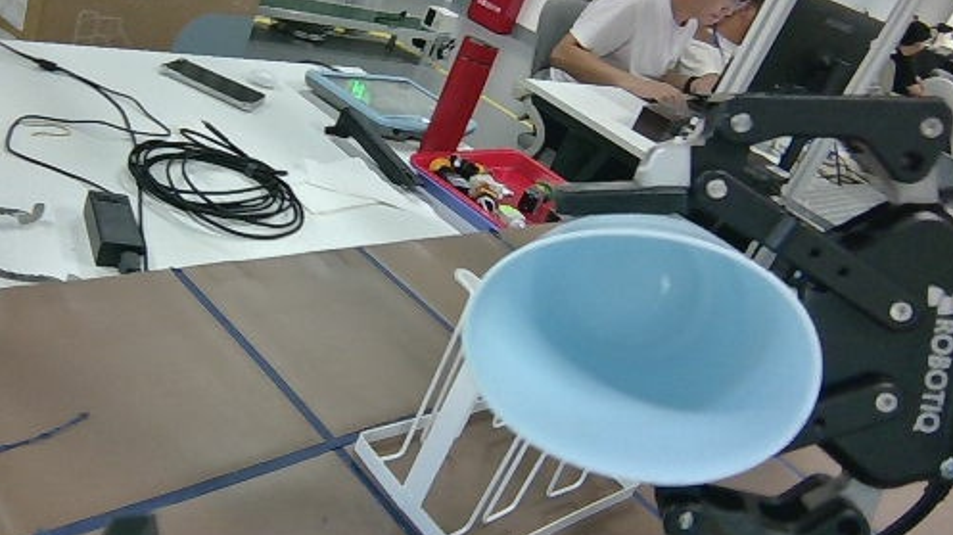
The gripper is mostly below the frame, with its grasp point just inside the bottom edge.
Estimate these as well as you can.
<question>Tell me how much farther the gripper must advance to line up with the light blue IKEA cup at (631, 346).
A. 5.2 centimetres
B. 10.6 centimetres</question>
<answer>B</answer>
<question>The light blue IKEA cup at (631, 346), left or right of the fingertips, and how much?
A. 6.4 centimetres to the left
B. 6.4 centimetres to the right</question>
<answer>B</answer>
